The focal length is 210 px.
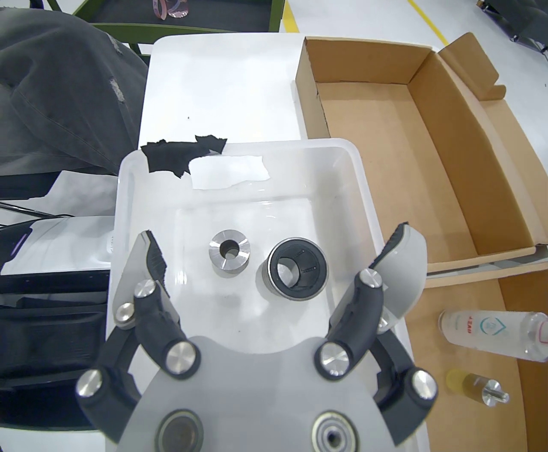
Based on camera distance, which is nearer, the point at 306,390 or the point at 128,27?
the point at 306,390

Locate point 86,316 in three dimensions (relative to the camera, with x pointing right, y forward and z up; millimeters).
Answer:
(-444, 474, -243)

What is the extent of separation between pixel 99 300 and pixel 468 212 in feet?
2.758

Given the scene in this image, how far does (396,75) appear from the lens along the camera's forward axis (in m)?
0.327

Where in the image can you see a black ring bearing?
(295,269)

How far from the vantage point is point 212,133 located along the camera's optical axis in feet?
0.962

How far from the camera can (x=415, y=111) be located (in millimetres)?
325

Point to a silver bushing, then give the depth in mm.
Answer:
(228, 251), 198 mm

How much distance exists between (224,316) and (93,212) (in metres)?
0.921

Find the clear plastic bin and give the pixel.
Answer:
(240, 147)

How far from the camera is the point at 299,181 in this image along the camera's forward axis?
9.09 inches

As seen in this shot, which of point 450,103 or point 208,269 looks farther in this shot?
point 450,103

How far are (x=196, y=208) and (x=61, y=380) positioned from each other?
557 mm

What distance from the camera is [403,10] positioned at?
1667 millimetres

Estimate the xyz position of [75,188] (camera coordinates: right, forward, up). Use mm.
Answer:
(-836, 848, 126)

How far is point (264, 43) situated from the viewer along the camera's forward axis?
0.361 meters

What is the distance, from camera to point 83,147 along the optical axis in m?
0.363

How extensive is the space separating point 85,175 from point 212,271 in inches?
40.01

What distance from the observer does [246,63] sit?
1.122 ft

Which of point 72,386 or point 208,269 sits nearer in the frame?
point 208,269
